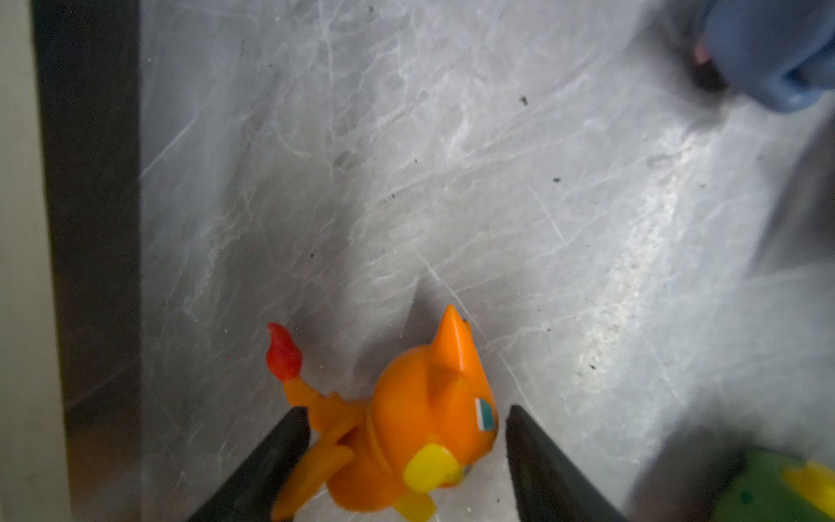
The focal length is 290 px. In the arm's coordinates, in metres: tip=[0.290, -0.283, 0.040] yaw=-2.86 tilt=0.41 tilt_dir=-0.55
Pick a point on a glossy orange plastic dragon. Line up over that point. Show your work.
Glossy orange plastic dragon: pixel (419, 438)
Where the gripper would land: (409, 421)
Error right in the picture: about 0.006 m
Error up in the picture: about 0.006 m (as if seen from straight overhead; perspective puts the point's pixel below the landing spot)
Picture right, in the arm's axes = (cos(yaw), sin(yaw)) = (cos(-2.86), sin(-2.86)) = (-0.961, -0.278)
Picture up, in the arm's axes = (-sin(yaw), cos(yaw)) = (0.278, -0.961)
Move = error right * picture right + error up * picture up = 0.006 * (-0.961, -0.278) + 0.006 * (0.278, -0.961) = (-0.004, -0.007) m
Target = tip + move = (0.290, -0.283) + (-0.004, -0.007) = (0.286, -0.290) m
Distance to move = sqrt((-0.004)^2 + (-0.007)^2) = 0.008 m
Lined up to begin with (within 0.02 m)? 0.008 < 0.02, so yes
